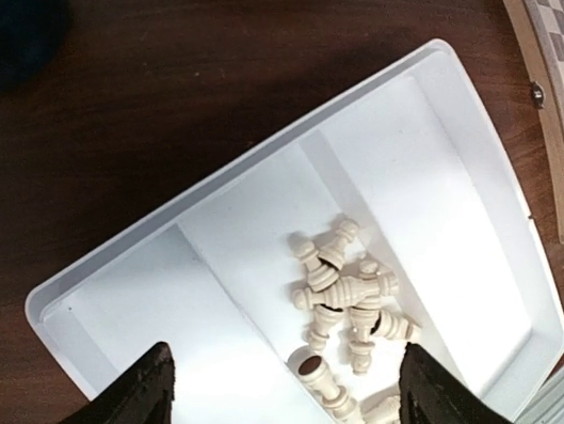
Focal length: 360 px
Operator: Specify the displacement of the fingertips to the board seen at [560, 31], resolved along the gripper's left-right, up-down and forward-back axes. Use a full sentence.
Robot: The move is 11.1 inches to the right, 4.4 inches up and 10.0 inches forward.
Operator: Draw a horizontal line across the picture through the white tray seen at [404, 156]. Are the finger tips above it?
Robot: No.
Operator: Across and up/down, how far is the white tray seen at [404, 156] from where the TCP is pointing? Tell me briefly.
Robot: Just 2.9 inches to the right and 0.3 inches up.
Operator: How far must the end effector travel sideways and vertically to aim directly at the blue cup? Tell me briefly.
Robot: Move 4.4 inches to the left and 4.2 inches up.
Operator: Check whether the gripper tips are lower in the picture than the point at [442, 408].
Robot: No.
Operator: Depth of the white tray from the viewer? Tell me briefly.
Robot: It's roughly 8.8 inches from the lens.
